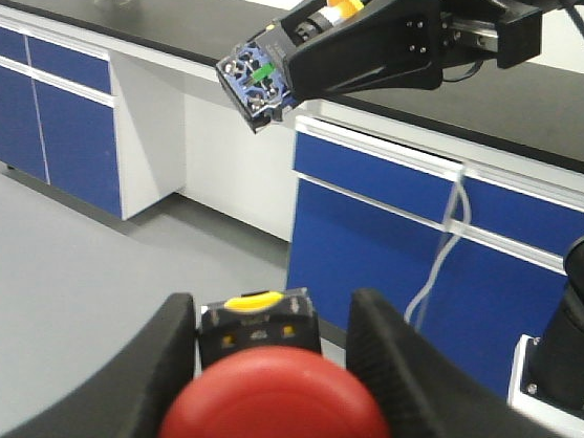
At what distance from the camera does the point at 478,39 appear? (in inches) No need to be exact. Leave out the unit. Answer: 9
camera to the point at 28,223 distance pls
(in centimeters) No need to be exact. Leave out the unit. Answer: 190
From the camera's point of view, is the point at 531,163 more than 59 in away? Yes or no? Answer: no
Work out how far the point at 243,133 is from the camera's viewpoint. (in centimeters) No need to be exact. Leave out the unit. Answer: 180
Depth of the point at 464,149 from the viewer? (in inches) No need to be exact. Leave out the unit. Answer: 42
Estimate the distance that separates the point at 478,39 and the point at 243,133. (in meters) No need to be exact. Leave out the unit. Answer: 1.60
